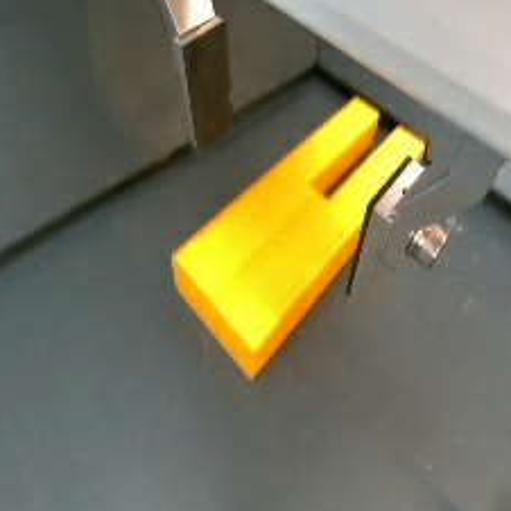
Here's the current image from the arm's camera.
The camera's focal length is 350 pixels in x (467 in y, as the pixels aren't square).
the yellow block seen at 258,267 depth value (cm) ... 15.8
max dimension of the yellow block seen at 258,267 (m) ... 0.150
